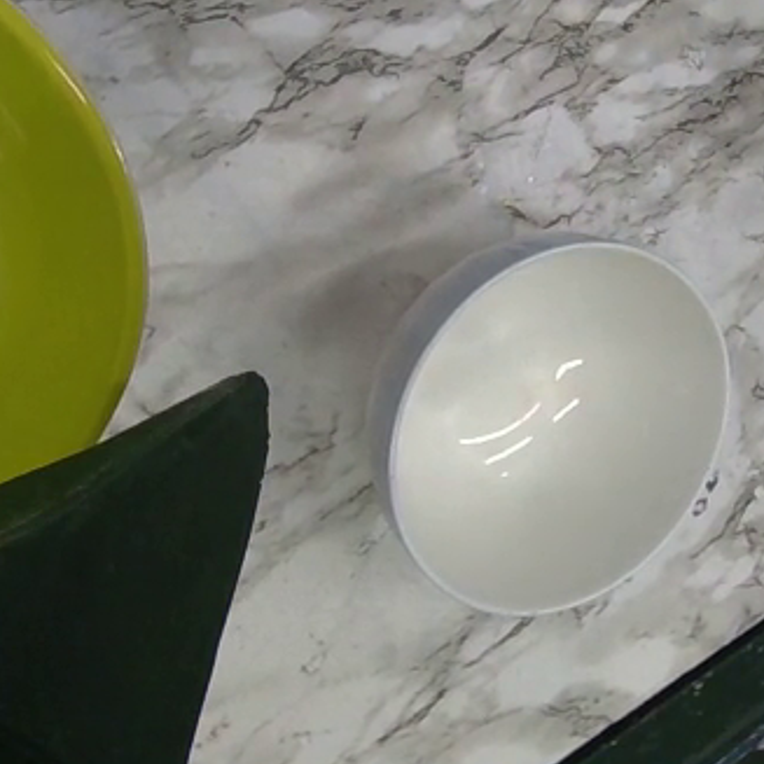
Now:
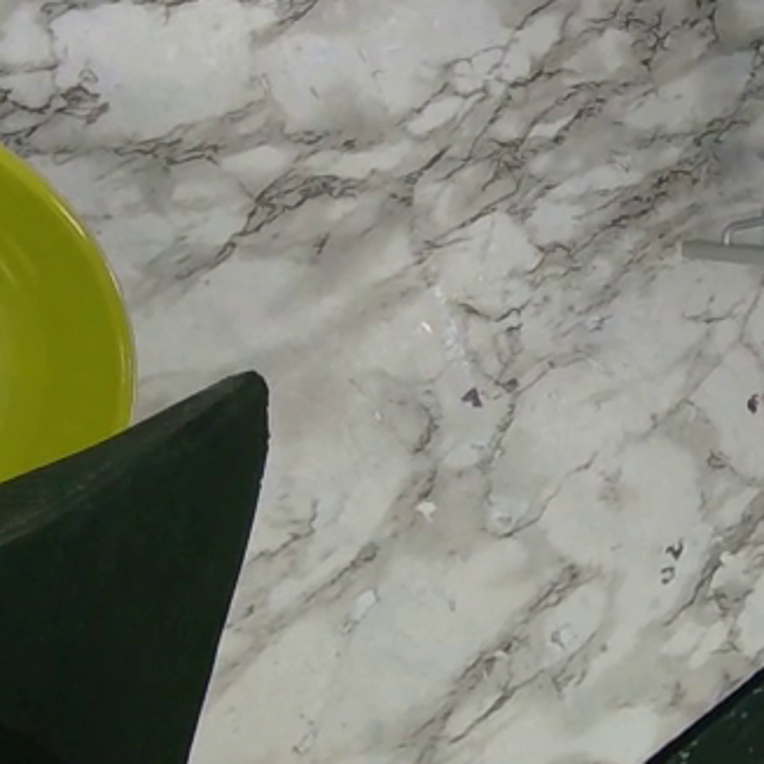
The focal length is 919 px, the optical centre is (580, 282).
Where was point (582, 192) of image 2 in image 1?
[649, 90]
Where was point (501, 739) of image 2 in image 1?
[516, 665]
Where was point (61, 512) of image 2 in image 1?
on the gripper
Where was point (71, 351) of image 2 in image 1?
[67, 244]
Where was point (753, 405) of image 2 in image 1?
out of view
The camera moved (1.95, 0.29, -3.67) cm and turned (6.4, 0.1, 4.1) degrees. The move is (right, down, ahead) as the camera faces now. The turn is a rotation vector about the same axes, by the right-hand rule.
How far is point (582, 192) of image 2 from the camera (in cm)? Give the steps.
Same point in image 1: (649, 90)
Lens distortion: small
Corrected for the turn = (649, 90) rotated by (-6.4, -0.1, -4.1) degrees = (636, 191)
Disparity in x = 636 - 582 = 54 px
Pixels from centre = 636 - 580 = 56 px
Depth = (focal length * move right - pixels from centre * move ahead) / disparity = (919 * 1.95 - 56 * (-3.67)) / 54 = (1792.05 - (-205.52)) / 54 = 1997.57 / 54 = 37.0 cm
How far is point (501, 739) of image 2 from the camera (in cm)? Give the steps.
Same point in image 1: (516, 665)
Lens distortion: small
Corrected for the turn = (516, 665) rotated by (-6.4, -0.1, -4.1) degrees = (544, 796)
Disparity in y = 796 - 739 = 57 px
Pixels from centre = 796 - 282 = 514 px
Depth = (focal length * move down - pixels from centre * move ahead) / disparity = (919 * 0.29 - 514 * (-3.67)) / 57 = (266.51 - (-1886.38)) / 57 = 2152.89 / 57 = 37.8 cm
